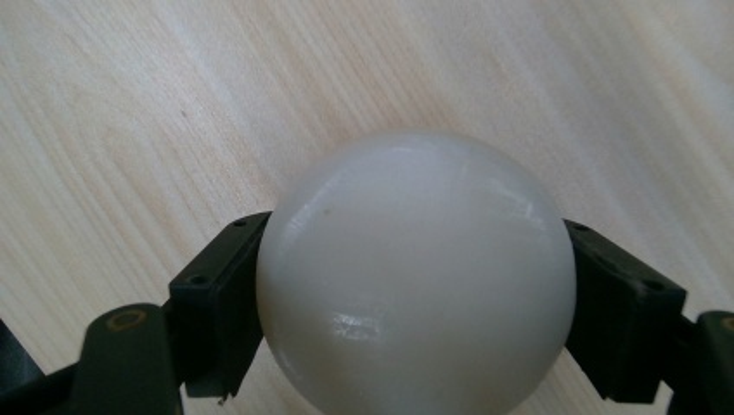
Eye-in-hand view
closest to cam between the spot at (495, 213) and the spot at (109, 279)?
Looks like the spot at (495, 213).

is the smooth white ball at (414, 277) closer than 0.13 m to the camera
Yes.

Checking: how far is the spot at (113, 194) from my camera right now, in m?
Depth: 0.121 m.

Need depth of the spot at (328, 187) from the camera. Measure in m.
About 0.072 m from the camera.

quick q: the spot at (82, 90) under 0.29 m from the cam?
Yes.

camera to the spot at (492, 25) distance pls
Measure in m.
It's roughly 0.111 m from the lens.

How far would I have to move to get from the smooth white ball at (414, 277) to the spot at (328, 187) in a straight line, in m?
About 0.024 m, straight-line.

What depth does the camera see the spot at (260, 398) at, in m?
Maybe 0.130 m.

